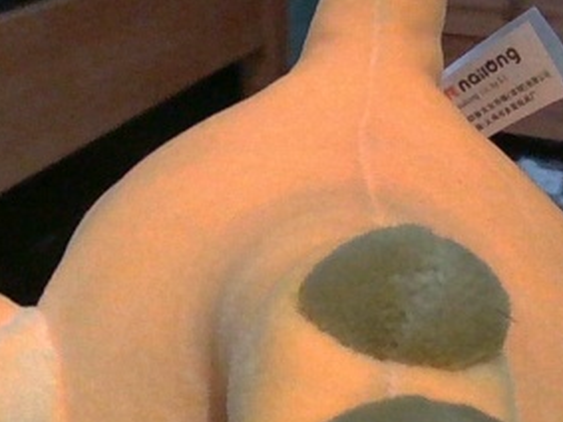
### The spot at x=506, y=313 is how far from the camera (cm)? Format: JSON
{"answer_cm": 7.1}

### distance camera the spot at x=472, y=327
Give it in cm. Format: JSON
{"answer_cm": 6.8}

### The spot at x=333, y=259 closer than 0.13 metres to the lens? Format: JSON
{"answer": true}

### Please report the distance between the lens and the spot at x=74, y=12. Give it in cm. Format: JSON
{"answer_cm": 81.1}

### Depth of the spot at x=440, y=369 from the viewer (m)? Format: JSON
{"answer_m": 0.068}

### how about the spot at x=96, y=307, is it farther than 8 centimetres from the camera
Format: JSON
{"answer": true}

